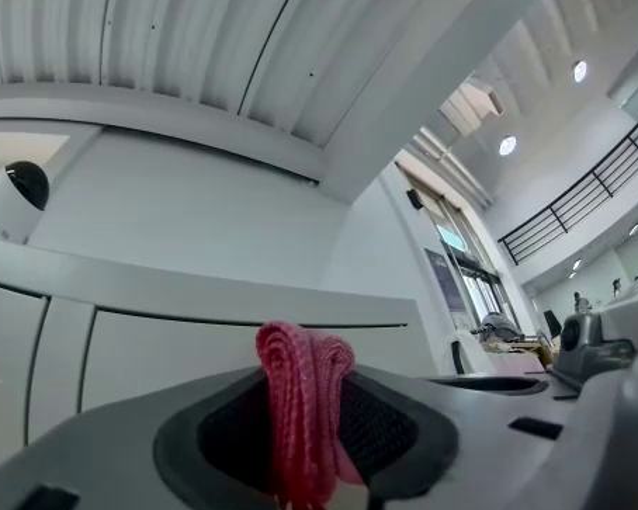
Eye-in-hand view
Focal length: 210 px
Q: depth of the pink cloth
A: 7.5 centimetres
